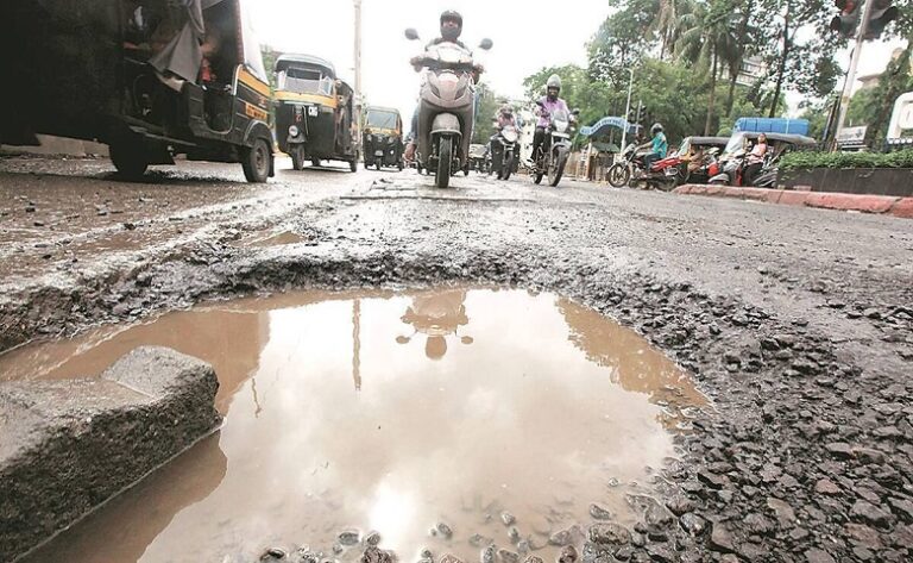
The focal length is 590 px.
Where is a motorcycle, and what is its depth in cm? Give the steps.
Pixel: (446, 107)
Opposite edges: (442, 187), (448, 42)
Apparent span = √((448 - 442)² + (187 - 42)²) = 145 px
Real span ≈ 119.3 cm
Depth = focal length × real span / apparent span = 590 × 119.3 / 145 = 485.4 cm
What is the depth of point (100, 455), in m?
1.61
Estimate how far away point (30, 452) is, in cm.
154.7
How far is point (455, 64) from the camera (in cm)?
488.1
